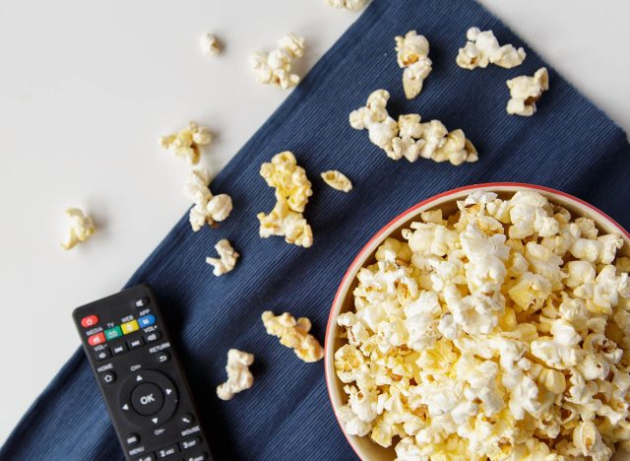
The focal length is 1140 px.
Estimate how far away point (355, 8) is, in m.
0.523
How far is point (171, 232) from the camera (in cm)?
52.8
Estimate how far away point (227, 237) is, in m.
0.527
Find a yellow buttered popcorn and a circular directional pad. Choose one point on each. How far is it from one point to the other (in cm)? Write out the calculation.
Yellow buttered popcorn: at (293, 335), depth ≈ 52.0 cm
Circular directional pad: at (148, 399), depth ≈ 52.1 cm
Gap in the image plane ≈ 7.3 cm
Depth gap = 52.1 - 52.0 = 0.1 cm
Straight-line distance = sqrt(gap in the image plane^2 + depth gap^2) = sqrt(7.3^2 + 0.1^2) = 7.3 cm
